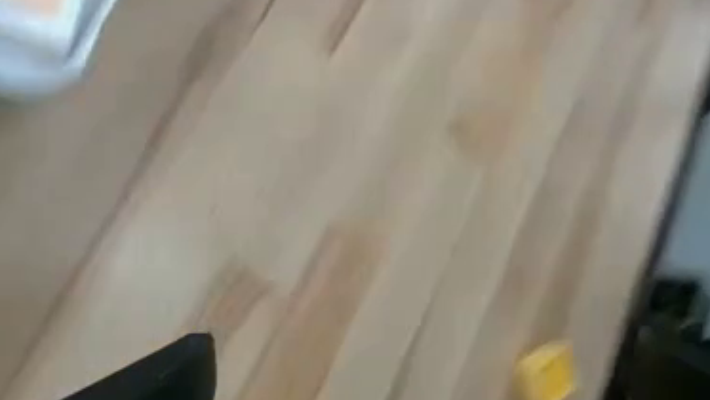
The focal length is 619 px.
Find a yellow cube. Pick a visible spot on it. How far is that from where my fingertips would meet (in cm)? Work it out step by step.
Where the fingertips would meet: pixel (422, 355), depth ≈ 11.0 cm
Yellow cube: pixel (547, 376), depth ≈ 41.4 cm
Ahead = object depth - fingertip depth = 41.4 - 11.0 = 30.4 cm
Right of the fingertips ≈ 11.2 cm
Down from the fingertips ≈ 6.7 cm
Distance = √(ahead² + right² + down²) = √(30.4² + 11.2² + 6.7²) = 33.1 cm
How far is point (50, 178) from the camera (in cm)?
27.2
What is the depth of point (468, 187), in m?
0.406
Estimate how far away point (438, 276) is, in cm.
39.2
